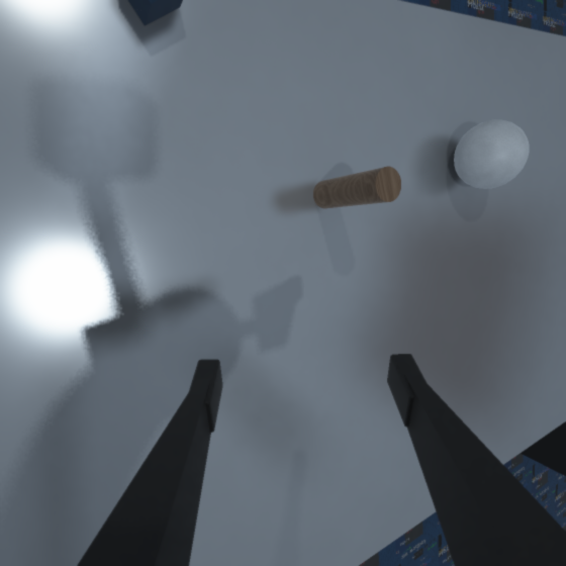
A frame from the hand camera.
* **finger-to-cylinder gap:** 14.8 cm
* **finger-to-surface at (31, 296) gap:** 18.0 cm
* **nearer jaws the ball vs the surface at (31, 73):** the surface at (31, 73)
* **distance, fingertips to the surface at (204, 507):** 20.7 cm
